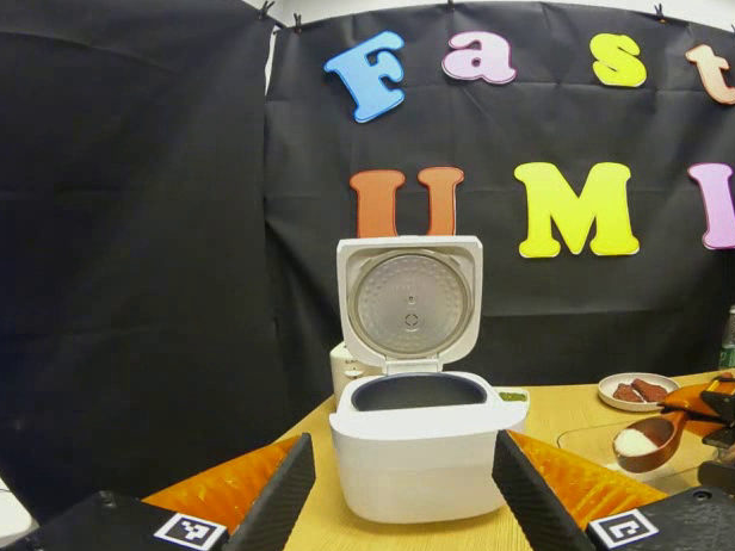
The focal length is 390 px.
Camera distance of the rice cooker at x=417, y=434? No need to be exact. 13 in
Tell me the distance between the surface at x=604, y=113 and the rice cooker at x=417, y=434. No need to be exact. 41 in
Please compute the straight-line distance between the surface at x=139, y=69 and the surface at x=168, y=70. No need to be exact. 4 in
What distance separates the surface at x=295, y=248 from the surface at x=320, y=220? No need to be exact. 4 in
If I'm looking through this camera, how far away is the surface at x=363, y=404? No need to be exact. 21 in
I want the one farther from the camera, the surface at x=604, y=113 or the surface at x=139, y=69. The surface at x=604, y=113
Can you tell how far the surface at x=248, y=391 is from the camera? No need to be exact. 38 in
